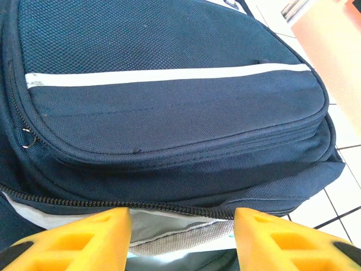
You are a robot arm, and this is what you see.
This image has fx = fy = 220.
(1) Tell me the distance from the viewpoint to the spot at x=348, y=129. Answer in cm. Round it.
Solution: Approximately 46 cm
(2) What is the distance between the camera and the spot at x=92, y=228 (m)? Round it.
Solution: Approximately 0.07 m
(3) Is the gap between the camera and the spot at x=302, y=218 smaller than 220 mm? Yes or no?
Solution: No
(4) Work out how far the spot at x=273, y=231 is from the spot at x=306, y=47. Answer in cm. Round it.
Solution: Approximately 70 cm
